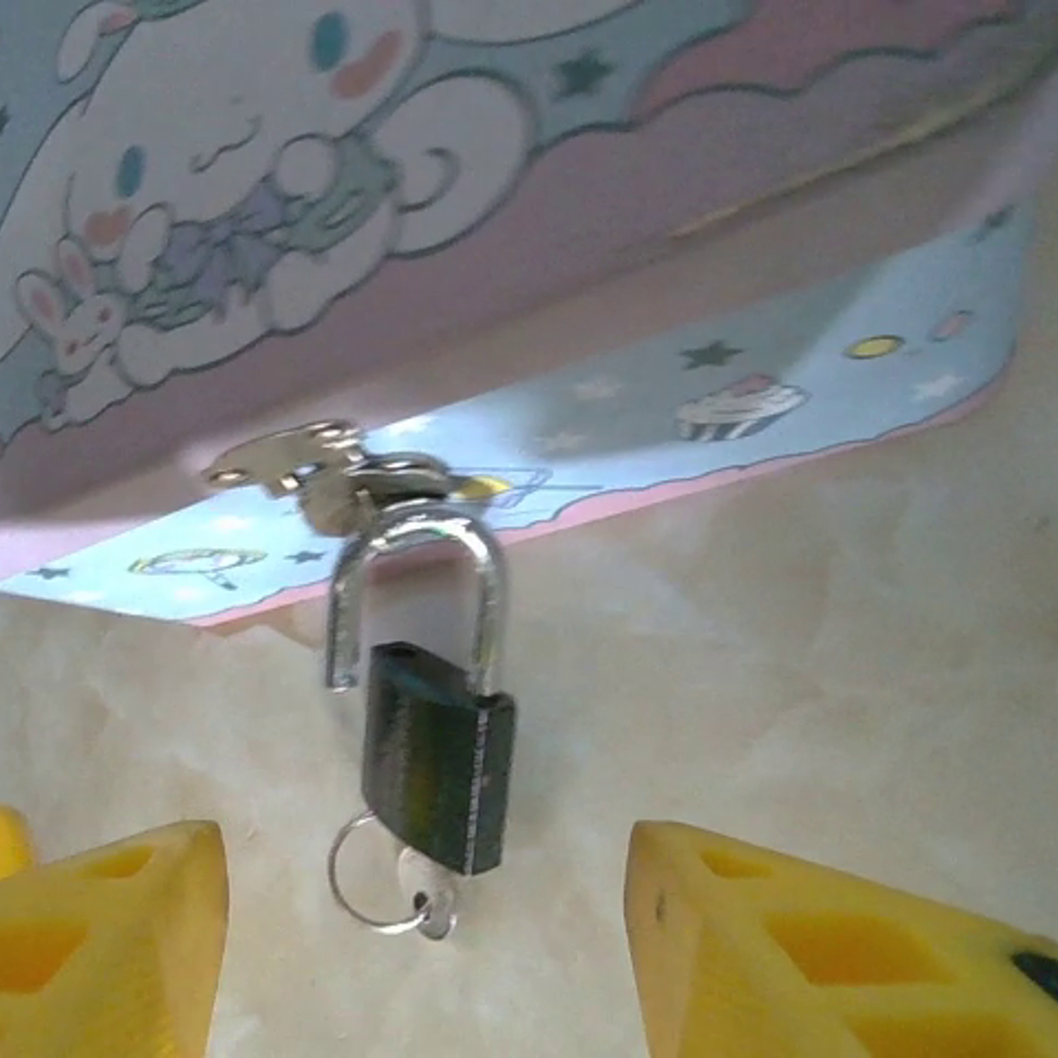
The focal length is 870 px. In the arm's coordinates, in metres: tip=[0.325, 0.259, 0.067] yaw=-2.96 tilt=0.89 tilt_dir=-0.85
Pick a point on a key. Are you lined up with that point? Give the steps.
Key: at (426, 900)
Where the gripper would land if lowered straight down: (611, 838)
Offset right in the image ≈ -0.036 m
Offset up in the image ≈ -0.011 m
Image right, in the arm's axes = (cos(yaw), sin(yaw)) = (cos(-2.96), sin(-2.96)) = (-0.984, -0.181)
Image up, in the arm's axes = (-sin(yaw), cos(yaw)) = (0.181, -0.984)
Move = offset right · image right + offset up · image up = -0.036 · (-0.984, -0.181) + (-0.011) · (0.181, -0.984) = (0.033, 0.017) m
New position = tip + move = (0.325, 0.259) + (0.033, 0.017) = (0.358, 0.276) m
Distance to move = √(0.033² + 0.017²) = 0.037 m
Lined up (within 0.02 m)? 0.037 ≥ 0.02, so no
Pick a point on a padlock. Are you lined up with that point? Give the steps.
Padlock: at (437, 757)
Where the gripper would land if lowered straight down: (611, 838)
Offset right in the image ≈ -0.020 m
Offset up in the image ≈ 0.013 m
Image right, in the arm's axes = (cos(yaw), sin(yaw)) = (cos(-2.96), sin(-2.96)) = (-0.984, -0.181)
Image up, in the arm's axes = (-sin(yaw), cos(yaw)) = (0.181, -0.984)
Move = offset right · image right + offset up · image up = -0.020 · (-0.984, -0.181) + 0.013 · (0.181, -0.984) = (0.022, -0.009) m
New position = tip + move = (0.325, 0.259) + (0.022, -0.009) = (0.347, 0.250) m
Distance to move = √(0.022² + (-0.009)²) = 0.024 m
Lined up (within 0.02 m)? 0.024 ≥ 0.02, so no
